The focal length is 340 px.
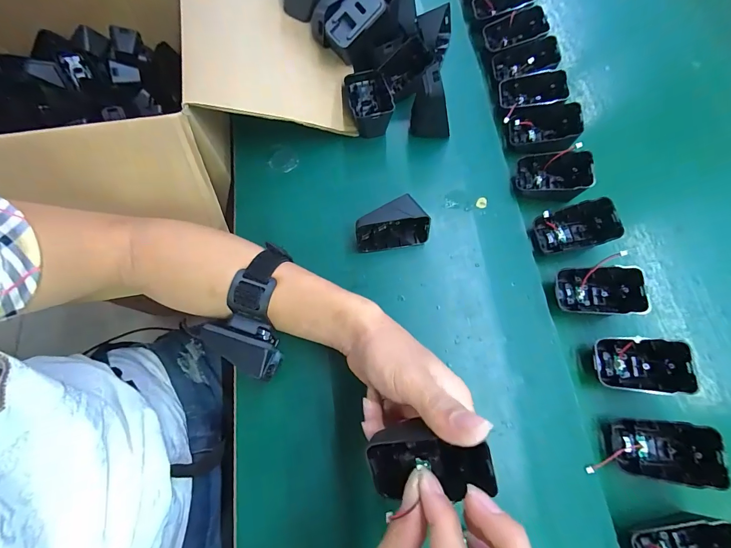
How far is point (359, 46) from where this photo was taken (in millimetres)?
361

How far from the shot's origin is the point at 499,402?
0.976 feet

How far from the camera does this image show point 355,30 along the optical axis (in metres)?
0.348

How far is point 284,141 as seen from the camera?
37.5 centimetres

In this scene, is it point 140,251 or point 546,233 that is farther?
point 546,233

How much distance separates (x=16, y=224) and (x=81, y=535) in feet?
0.795

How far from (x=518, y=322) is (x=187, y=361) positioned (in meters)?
0.385

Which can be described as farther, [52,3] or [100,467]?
[52,3]

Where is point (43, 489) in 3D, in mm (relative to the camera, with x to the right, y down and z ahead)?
(-237, 158, 249)

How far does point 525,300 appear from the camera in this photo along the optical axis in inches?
12.85

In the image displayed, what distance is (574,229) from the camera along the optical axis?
1.142 feet

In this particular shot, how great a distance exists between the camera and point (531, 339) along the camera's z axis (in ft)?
1.029

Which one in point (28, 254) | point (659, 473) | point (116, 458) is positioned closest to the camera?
point (28, 254)

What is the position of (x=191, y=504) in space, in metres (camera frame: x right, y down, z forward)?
(-0.186, 0.246, 0.362)

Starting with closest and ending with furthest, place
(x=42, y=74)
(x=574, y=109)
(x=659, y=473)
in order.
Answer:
(x=659, y=473) < (x=574, y=109) < (x=42, y=74)

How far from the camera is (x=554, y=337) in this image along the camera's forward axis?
31.6 cm

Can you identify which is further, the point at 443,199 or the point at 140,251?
the point at 443,199

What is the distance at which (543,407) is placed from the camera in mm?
295

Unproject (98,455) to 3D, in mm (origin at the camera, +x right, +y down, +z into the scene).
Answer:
(-220, 150, 279)

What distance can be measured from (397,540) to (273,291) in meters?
0.180

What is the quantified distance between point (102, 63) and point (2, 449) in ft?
1.933

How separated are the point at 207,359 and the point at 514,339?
358mm

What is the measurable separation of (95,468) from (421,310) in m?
0.305
